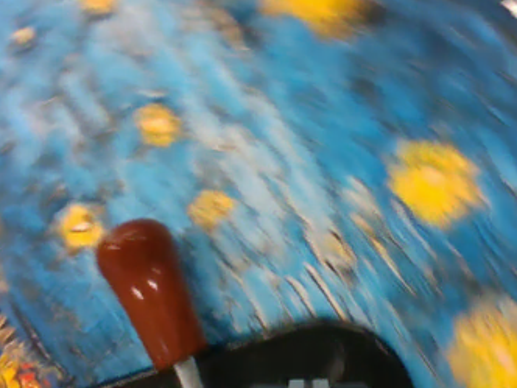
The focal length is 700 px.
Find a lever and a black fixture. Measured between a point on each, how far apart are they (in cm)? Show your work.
Lever: at (153, 295), depth ≈ 35.0 cm
Black fixture: at (285, 349), depth ≈ 37.6 cm
Gap in the image plane ≈ 7.2 cm
Depth gap = 37.6 - 35.0 = 2.6 cm
Distance = √(gap in the image plane² + depth gap²) = √(7.2² + 2.6²) = 7.7 cm
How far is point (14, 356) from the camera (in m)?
0.395
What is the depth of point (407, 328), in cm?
38.5
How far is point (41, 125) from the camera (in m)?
0.396
